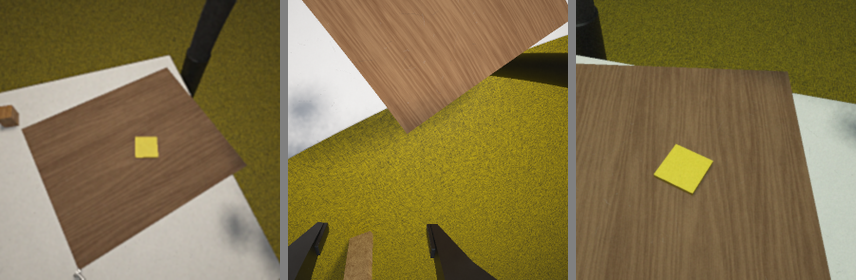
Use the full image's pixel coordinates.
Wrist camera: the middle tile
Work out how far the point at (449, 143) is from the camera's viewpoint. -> 1.41 meters.
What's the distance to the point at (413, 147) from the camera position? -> 1.37 meters.
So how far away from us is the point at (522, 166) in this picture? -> 1.56 meters.
